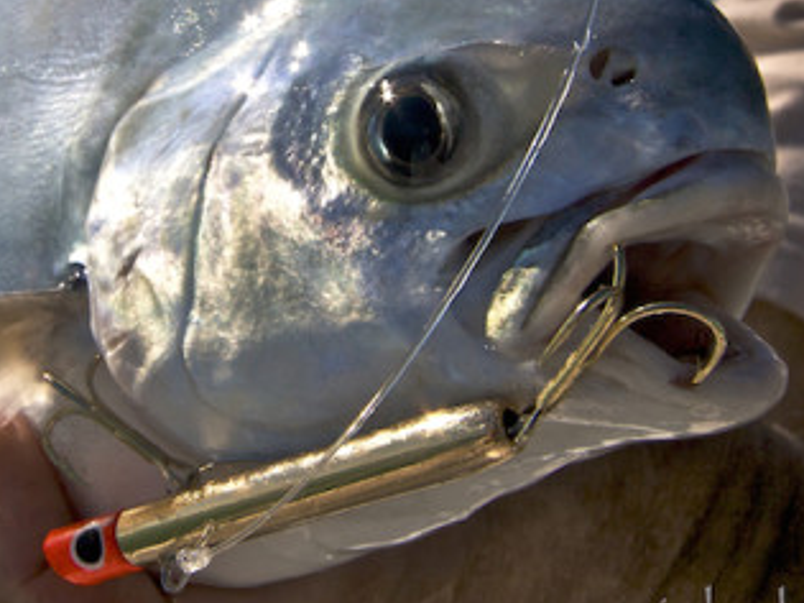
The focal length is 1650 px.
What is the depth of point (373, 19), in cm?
27.3
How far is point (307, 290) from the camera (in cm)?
26.0
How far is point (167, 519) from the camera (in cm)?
27.7
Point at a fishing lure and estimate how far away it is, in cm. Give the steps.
Position in the image: (350, 461)
Endpoints: (65, 578), (713, 318)
Apparent span = sqrt((713 - 65)^2 + (578 - 318)^2) = 698 px
True span: about 11.0 cm
Depth = focal length * true span / apparent span = 1650 * 11.0 / 698 = 26.0 cm
